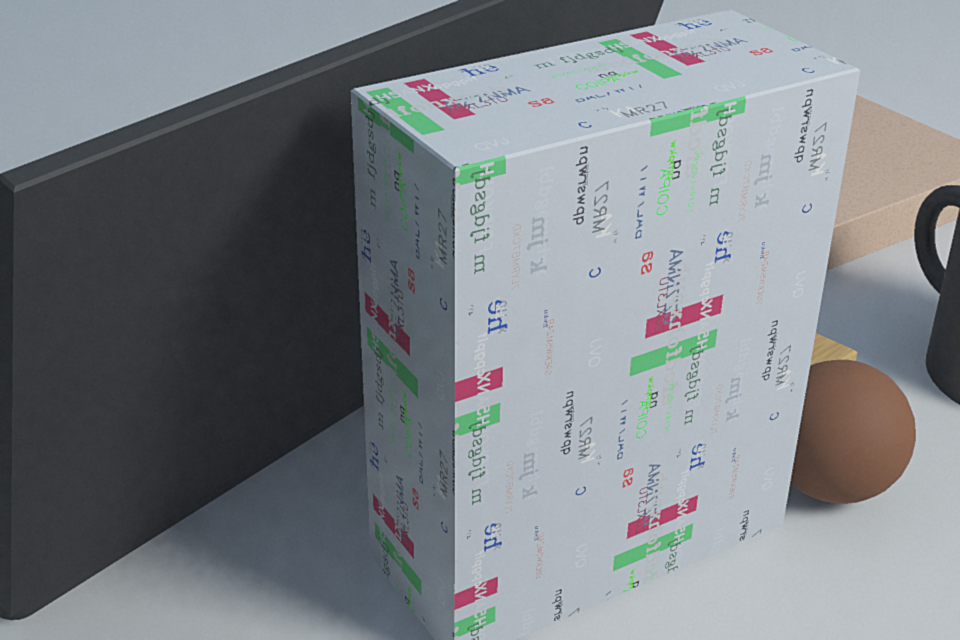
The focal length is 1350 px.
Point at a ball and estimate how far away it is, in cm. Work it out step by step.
Location: (851, 433)
Edges: (845, 503), (869, 365)
Apparent size = sqrt((869 - 845)^2 + (503 - 365)^2) = 140 px
True size: about 5.4 cm
Distance from the camera = focal length * true size / apparent size = 1350 * 5.4 / 140 = 52.1 cm
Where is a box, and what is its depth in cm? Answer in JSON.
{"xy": [589, 310], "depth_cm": 41.6}
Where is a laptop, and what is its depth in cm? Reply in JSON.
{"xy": [201, 291], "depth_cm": 43.6}
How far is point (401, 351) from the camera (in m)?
0.430
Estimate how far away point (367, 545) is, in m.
0.516
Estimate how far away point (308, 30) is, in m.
0.985
